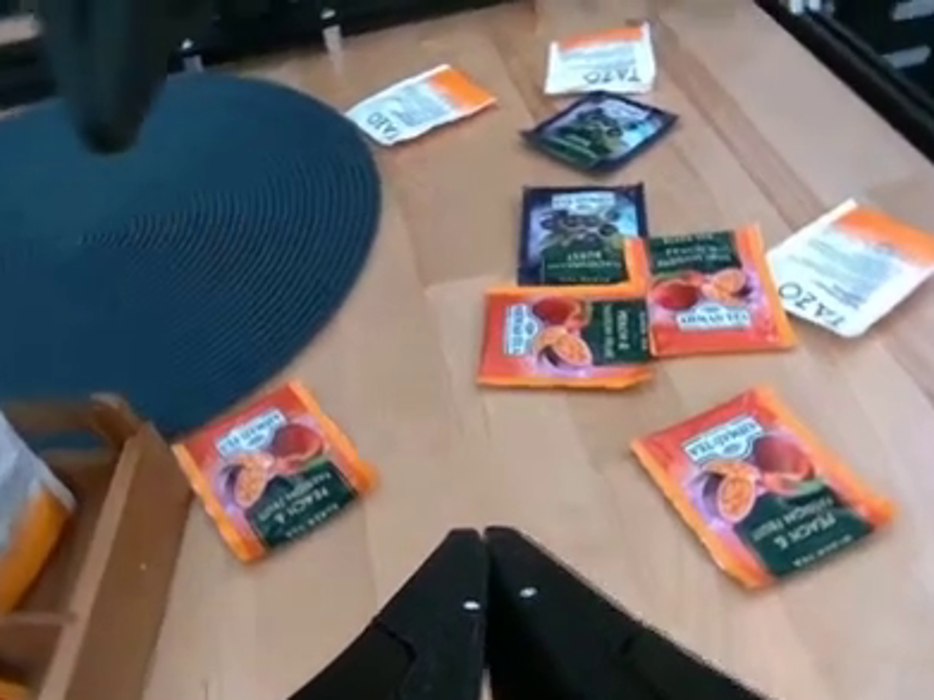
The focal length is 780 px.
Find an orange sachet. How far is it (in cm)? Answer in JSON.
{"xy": [775, 505], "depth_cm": 28.6}
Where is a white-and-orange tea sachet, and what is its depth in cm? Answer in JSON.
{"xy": [431, 99], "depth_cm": 50.9}
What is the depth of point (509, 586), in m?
0.087
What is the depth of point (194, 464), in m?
0.340
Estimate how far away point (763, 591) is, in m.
0.271
